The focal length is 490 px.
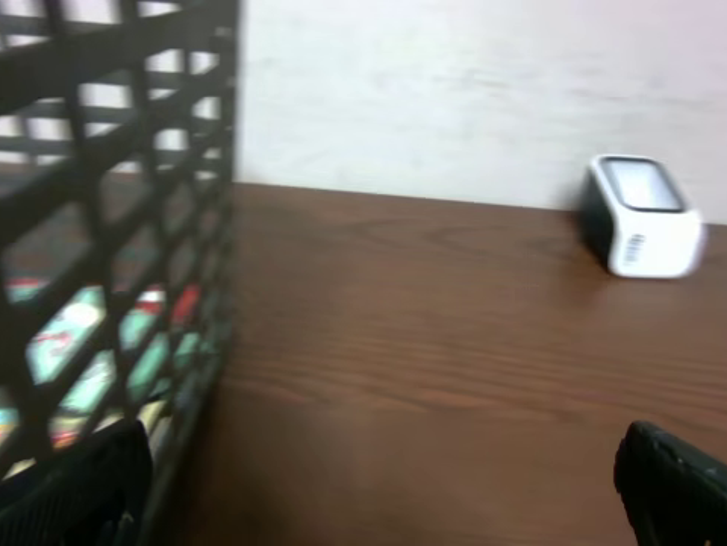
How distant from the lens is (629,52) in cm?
51.7

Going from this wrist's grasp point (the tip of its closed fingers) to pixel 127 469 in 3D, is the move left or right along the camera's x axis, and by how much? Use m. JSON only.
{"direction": "left", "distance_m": 0.047}

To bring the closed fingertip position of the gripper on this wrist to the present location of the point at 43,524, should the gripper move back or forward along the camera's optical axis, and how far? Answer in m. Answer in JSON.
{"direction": "back", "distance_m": 0.023}

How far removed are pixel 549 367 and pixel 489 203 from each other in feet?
0.980

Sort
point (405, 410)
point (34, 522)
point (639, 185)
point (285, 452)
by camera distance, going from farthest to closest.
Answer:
point (639, 185) > point (405, 410) > point (285, 452) > point (34, 522)

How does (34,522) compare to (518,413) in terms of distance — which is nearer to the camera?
(34,522)

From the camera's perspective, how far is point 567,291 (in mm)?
455

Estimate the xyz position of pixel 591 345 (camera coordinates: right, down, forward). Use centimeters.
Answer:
(18.4, 5.8, 39.0)

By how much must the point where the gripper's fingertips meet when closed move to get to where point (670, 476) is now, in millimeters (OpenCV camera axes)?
(46, -1, -19)

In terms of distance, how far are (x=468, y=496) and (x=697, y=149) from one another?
20.63 inches

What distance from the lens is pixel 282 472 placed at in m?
0.279

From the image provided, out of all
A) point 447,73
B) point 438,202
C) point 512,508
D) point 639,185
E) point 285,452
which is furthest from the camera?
point 438,202

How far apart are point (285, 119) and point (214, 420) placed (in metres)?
0.388

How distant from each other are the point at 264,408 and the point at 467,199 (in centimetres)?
40.3

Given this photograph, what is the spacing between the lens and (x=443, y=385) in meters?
0.343

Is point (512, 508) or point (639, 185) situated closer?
point (512, 508)

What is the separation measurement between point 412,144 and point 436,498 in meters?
0.424

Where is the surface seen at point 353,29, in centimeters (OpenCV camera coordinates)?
(-1.0, -26.2, 52.8)

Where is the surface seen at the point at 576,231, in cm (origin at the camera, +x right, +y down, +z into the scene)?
(25.0, -4.9, 56.7)

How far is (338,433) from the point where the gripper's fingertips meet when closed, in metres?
0.220

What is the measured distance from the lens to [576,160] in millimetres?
583

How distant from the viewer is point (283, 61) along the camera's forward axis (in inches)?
21.67

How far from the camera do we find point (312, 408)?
0.320m

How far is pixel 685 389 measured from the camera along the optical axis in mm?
352

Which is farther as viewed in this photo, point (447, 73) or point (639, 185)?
point (447, 73)

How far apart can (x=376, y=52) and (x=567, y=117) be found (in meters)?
0.231

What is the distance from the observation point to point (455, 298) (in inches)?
17.20
